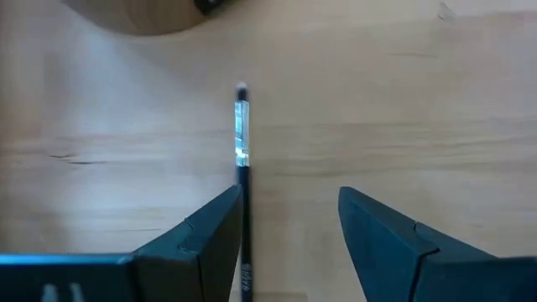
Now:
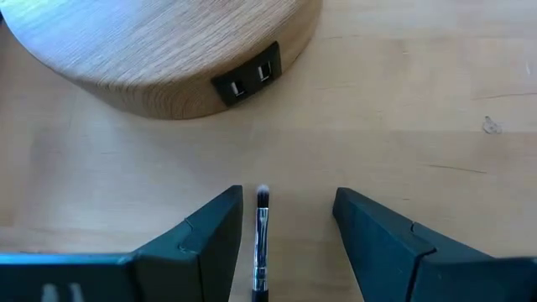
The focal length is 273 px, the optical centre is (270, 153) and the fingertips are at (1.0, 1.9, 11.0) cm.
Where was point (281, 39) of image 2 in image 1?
out of view
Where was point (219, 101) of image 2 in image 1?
[194, 7]
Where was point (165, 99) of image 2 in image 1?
[148, 7]
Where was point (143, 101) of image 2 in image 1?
[127, 10]
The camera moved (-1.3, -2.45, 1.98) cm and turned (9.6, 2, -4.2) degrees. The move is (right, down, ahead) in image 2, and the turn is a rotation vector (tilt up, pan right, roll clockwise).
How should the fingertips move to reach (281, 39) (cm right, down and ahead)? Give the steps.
In image 1: out of view, so can't triangulate
Depth by eye ≈ 9.3 cm
Right of the camera = (x - centre x) * depth / focal length = (281 - 270) * 9.3 / 273 = 0.4 cm
Down from the camera = (y - centre y) * depth / focal length = (39 - 153) * 9.3 / 273 = -3.9 cm
From the fingertips = (right, down, depth) - fingertips = (0.4, -3.9, 9.3) - (1.0, 1.9, 11.0) = (-0.6, -5.8, -1.7) cm
Is that point where the fingertips would close? no
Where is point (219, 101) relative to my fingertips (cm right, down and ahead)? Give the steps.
In image 1: (194, 7)
Lens distortion: small
With the camera's turn undone = (194, 7) rotated by (-9.6, -2, 4.2) degrees = (198, 55)
Disparity in y = 55 - 101 = -46 px
Pixels from centre = 55 - 153 = -98 px
Depth = (focal length * move down - pixels from centre * move ahead) / disparity = (273 * (-2.45) - (-98) * 1.98) / (-46) = (-668.85 - (-194.04)) / (-46) = -474.81 / (-46) = 10.3 cm
Right of the camera = (x - centre x) * depth / focal length = (219 - 270) * 10.3 / 273 = -1.9 cm
Down from the camera = (y - centre y) * depth / focal length = (101 - 153) * 10.3 / 273 = -2.0 cm
From the fingertips = (right, down, depth) - fingertips = (-1.9, -2.0, 10.3) - (1.0, 1.9, 11.0) = (-2.9, -3.9, -0.7) cm
Is that point where the fingertips would close? no
